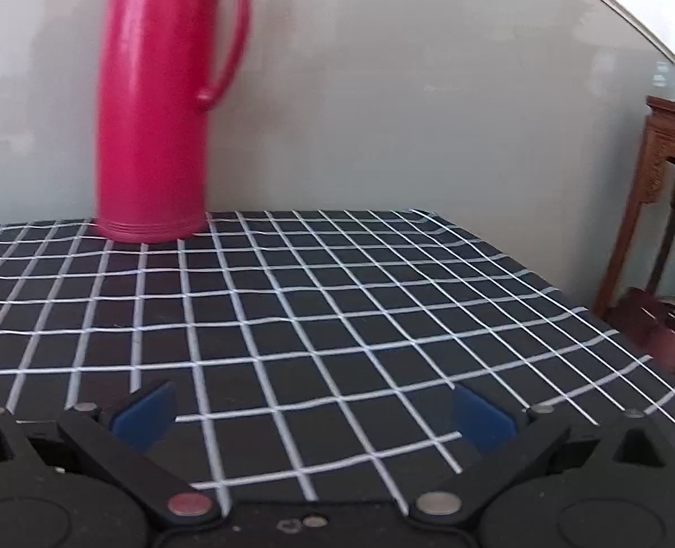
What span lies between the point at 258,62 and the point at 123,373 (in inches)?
17.11

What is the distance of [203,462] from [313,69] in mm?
509

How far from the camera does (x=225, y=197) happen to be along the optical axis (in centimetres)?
55.6

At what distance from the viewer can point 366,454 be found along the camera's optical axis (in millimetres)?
202

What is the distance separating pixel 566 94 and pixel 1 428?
3.074 ft

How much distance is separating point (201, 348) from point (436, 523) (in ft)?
0.787

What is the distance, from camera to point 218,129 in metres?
0.515

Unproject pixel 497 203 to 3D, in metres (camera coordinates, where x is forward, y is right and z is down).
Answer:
(0.747, 0.301, -0.133)

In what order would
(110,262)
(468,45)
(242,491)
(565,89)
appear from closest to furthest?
1. (242,491)
2. (110,262)
3. (468,45)
4. (565,89)

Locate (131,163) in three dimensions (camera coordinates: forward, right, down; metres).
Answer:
(0.388, -0.211, -0.116)

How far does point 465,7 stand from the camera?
566 millimetres

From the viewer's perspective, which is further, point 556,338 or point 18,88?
point 18,88

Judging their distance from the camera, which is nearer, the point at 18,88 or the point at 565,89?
the point at 18,88

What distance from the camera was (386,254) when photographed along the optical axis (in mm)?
475

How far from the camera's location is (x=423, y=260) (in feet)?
1.538

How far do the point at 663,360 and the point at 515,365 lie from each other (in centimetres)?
64.0

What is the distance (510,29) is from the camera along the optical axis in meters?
0.610

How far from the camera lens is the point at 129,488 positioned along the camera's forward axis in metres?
0.055

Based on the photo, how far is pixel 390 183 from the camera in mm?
646

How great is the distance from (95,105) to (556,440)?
22.10 inches

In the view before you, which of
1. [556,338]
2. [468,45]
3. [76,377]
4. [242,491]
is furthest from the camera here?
[468,45]

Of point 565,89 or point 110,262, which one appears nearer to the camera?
point 110,262

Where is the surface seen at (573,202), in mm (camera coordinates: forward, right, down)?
(838, 535, -164)
